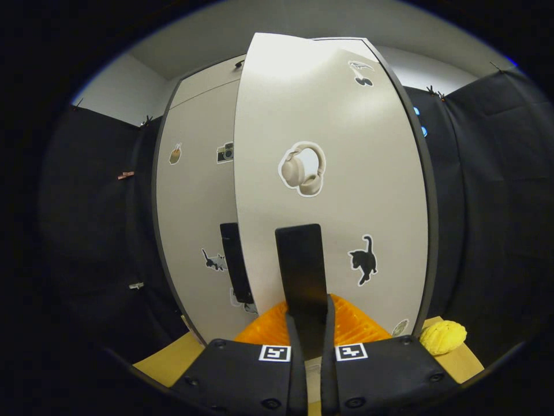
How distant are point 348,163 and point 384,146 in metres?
0.053

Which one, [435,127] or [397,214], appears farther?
[435,127]

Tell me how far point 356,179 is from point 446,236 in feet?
2.227

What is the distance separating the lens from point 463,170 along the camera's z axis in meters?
0.442

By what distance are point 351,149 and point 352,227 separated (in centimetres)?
8.0

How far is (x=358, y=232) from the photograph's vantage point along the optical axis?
0.149 meters

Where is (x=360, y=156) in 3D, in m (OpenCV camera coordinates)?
(0.075, -0.054, 0.151)

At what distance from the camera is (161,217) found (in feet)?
1.004

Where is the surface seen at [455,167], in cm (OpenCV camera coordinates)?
(70.6, -20.2, 46.7)

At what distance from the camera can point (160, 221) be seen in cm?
30.7

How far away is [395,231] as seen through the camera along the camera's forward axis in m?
0.153

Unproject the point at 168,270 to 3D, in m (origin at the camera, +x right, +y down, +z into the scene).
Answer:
(-0.220, 0.133, 0.302)

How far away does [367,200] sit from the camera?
15.1 centimetres

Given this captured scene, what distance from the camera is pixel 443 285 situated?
0.466 metres

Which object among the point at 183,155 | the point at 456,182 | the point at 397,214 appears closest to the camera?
the point at 397,214

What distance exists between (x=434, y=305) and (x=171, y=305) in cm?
103.5

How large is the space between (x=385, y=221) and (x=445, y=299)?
0.810 m

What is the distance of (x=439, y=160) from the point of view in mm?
490

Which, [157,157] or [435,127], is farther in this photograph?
[435,127]

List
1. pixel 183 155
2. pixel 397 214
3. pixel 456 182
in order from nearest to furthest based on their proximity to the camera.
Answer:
pixel 397 214
pixel 183 155
pixel 456 182

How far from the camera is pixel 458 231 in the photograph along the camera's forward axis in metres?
0.461

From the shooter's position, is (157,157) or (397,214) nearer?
(397,214)

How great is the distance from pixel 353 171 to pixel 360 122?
0.208ft
